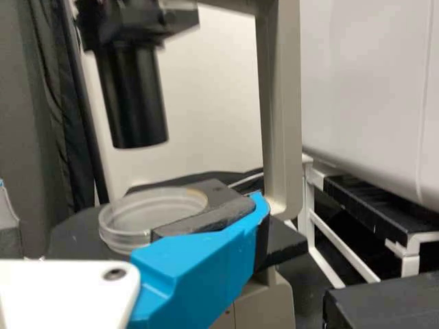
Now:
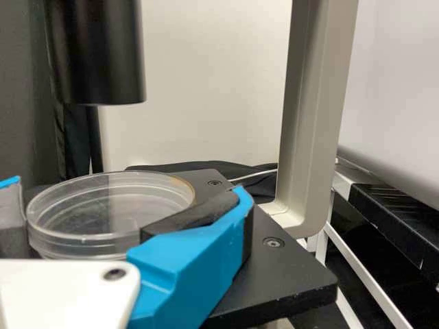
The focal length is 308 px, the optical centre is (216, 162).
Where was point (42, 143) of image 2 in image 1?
[50, 175]
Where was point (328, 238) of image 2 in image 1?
[315, 225]
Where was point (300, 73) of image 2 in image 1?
[269, 103]
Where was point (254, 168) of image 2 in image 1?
[245, 174]
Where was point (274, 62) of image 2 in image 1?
[252, 76]
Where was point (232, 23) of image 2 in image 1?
[210, 47]
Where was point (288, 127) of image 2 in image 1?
[266, 141]
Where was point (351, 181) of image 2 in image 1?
[324, 175]
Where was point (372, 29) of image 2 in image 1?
[322, 57]
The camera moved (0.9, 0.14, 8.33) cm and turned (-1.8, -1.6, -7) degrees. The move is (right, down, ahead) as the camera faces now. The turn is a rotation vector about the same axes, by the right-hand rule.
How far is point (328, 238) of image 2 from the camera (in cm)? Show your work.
Match in image 1: (315, 225)
Lens distortion: small
Corrected for the turn = (315, 225) rotated by (1.8, 1.6, 7) degrees = (316, 228)
Disparity in x = 316 - 328 = -12 px
Pixels from centre = 316 - 216 = 100 px
Depth = (focal length * move right - pixels from centre * move ahead) / disparity = (308 * 0.9 - 100 * 8.33) / (-12) = (277.2 - 833) / (-12) = -555.8 / (-12) = 46.3 cm
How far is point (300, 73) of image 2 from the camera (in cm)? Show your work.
Match in image 1: (269, 103)
Lens distortion: small
Corrected for the turn = (269, 103) rotated by (1.8, 1.6, 7) degrees = (286, 100)
Disparity in y = 100 - 73 = 27 px
Pixels from centre = 100 - 162 = -62 px
Depth = (focal length * move down - pixels from centre * move ahead) / disparity = (308 * 0.14 - (-62) * 8.33) / 27 = (43.12 - (-516.46)) / 27 = 559.58 / 27 = 20.7 cm
